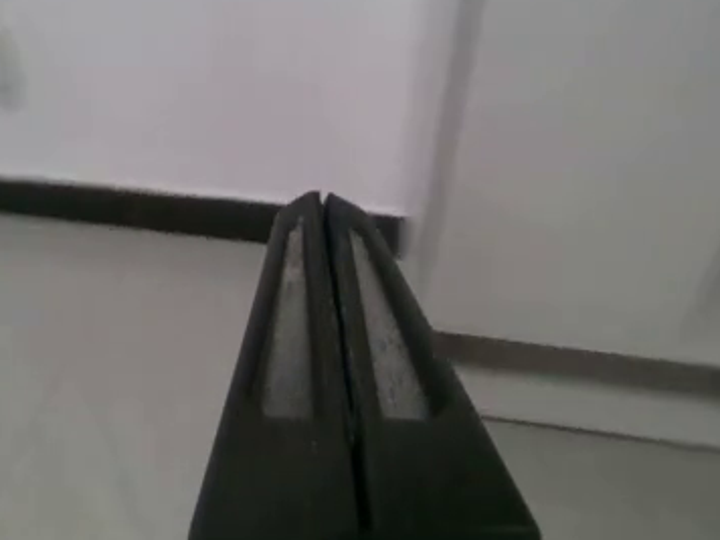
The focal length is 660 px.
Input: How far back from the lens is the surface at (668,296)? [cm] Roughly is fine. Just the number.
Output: 57
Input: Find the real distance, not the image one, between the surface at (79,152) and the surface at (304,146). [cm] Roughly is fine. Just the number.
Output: 28
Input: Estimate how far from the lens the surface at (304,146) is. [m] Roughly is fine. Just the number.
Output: 0.75
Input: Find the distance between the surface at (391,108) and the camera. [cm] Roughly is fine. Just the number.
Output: 72
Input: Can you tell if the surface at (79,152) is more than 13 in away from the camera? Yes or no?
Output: yes
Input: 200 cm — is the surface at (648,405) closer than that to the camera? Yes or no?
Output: yes
